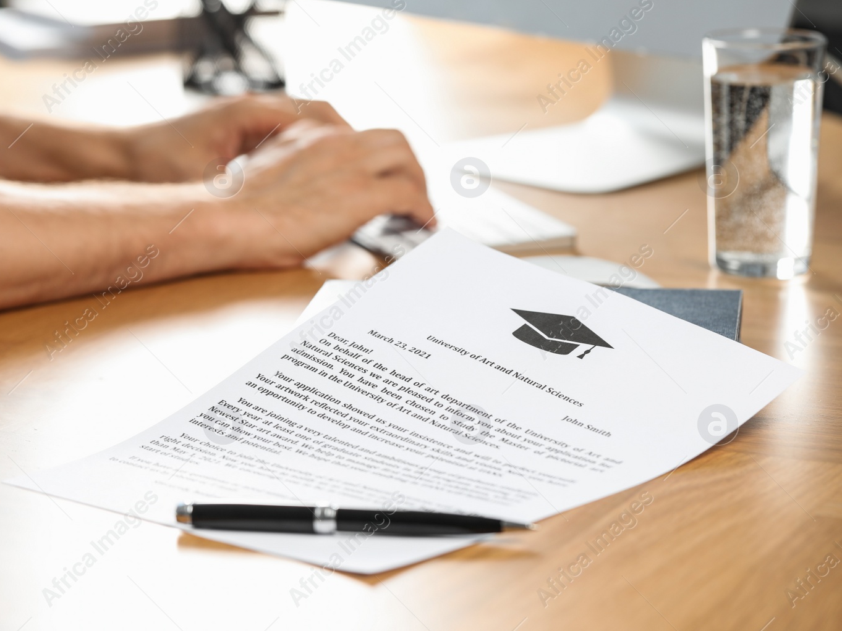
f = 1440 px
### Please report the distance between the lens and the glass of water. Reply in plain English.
It's roughly 78.6 cm from the lens.

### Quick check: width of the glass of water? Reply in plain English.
6.0 cm

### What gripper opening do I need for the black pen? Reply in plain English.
roughly 1.0 cm

